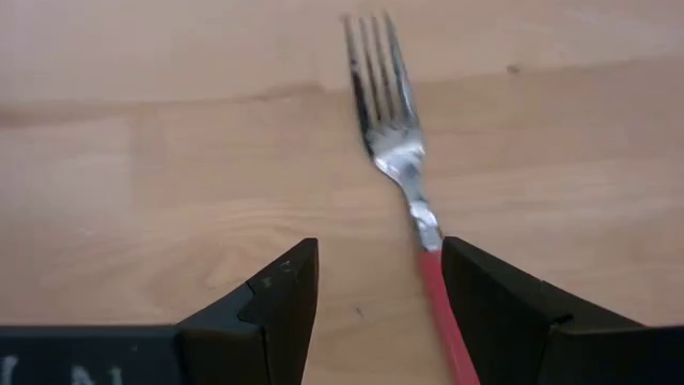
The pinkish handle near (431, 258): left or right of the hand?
Right.
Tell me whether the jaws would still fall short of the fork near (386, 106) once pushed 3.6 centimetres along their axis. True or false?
True.
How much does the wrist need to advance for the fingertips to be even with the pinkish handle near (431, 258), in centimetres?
3.7 centimetres.
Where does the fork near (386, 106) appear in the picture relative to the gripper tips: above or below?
Above.
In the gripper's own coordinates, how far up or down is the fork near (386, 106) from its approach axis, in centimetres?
3.9 centimetres up.
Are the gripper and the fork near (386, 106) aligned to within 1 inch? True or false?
False.
